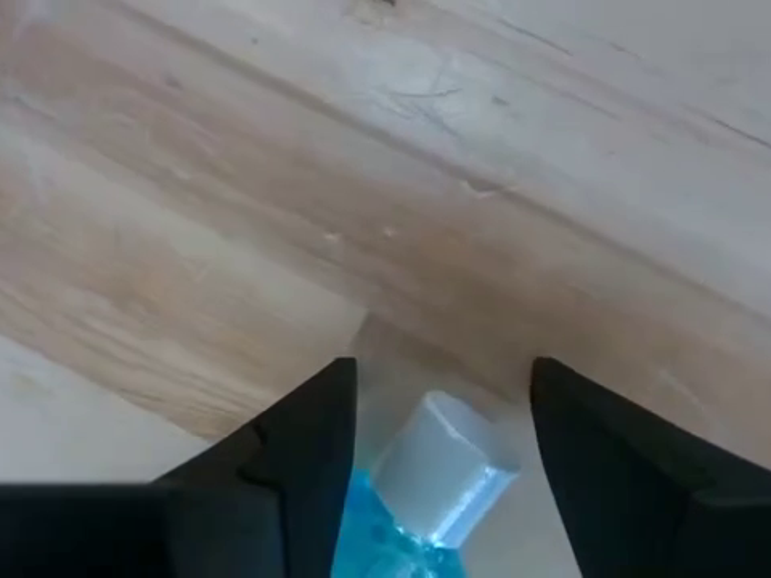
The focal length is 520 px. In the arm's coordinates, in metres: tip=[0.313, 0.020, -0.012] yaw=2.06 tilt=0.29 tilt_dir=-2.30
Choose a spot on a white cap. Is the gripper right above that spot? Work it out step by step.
White cap: at (420, 482)
Spot straight below the gripper: (443, 379)
Gap right in the image ≈ -0.004 m
Gap up in the image ≈ -0.016 m
Image right, in the arm's axes = (cos(yaw), sin(yaw)) = (cos(2.06), sin(2.06)) = (-0.470, 0.883)
Image up, in the arm's axes = (-sin(yaw), cos(yaw)) = (-0.883, -0.470)
Move = gap right × image right + gap up × image up = -0.004 × (-0.470, 0.883) + (-0.016) × (-0.883, -0.470) = (0.016, 0.004) m
Target = tip + move = (0.313, 0.020) + (0.016, 0.004) = (0.329, 0.024) m
Distance to move = √(0.016² + 0.004²) = 0.016 m
Lined up (within 0.02 m)? 0.016 < 0.02, so yes
